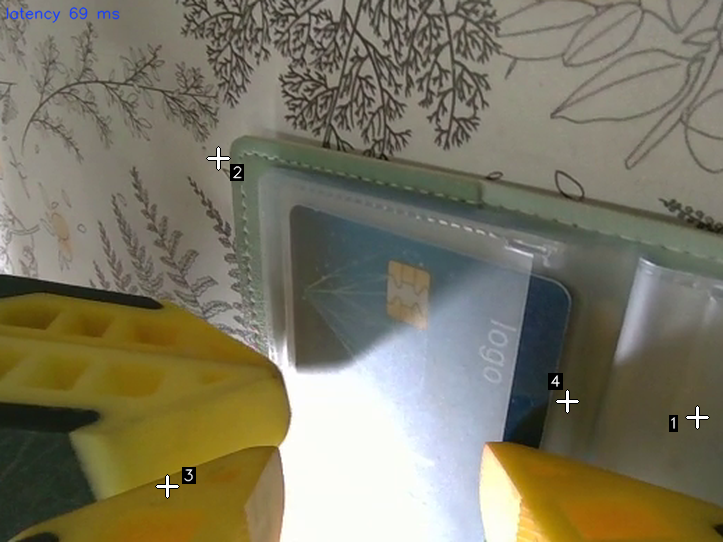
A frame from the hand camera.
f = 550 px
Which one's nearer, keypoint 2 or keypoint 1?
keypoint 1

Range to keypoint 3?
7.6 cm

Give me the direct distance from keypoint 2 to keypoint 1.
11.1 cm

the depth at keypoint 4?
8.7 cm

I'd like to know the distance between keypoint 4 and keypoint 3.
6.2 cm

